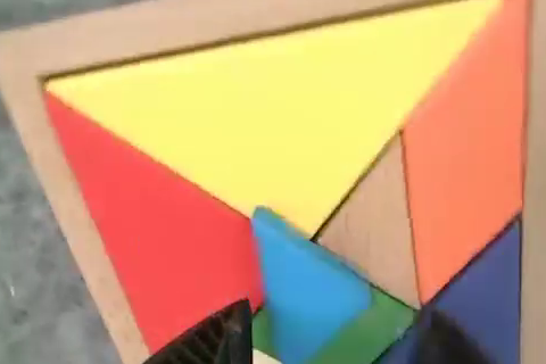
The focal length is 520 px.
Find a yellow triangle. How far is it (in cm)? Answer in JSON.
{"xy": [274, 122], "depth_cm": 12.4}
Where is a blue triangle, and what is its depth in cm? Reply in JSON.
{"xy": [314, 294], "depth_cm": 14.1}
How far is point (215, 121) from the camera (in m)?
0.124
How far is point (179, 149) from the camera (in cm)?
12.7
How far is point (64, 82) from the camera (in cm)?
12.0
